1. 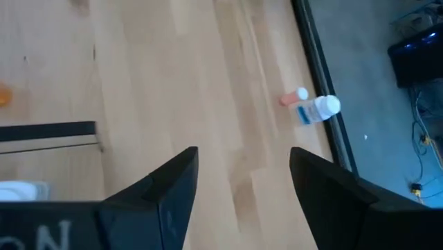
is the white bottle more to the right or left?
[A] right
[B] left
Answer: [A]
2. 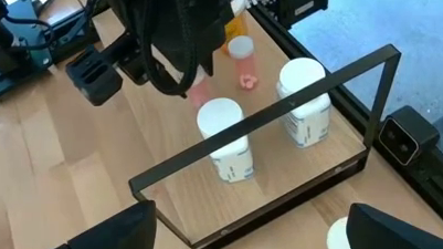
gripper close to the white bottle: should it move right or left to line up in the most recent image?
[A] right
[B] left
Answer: [A]
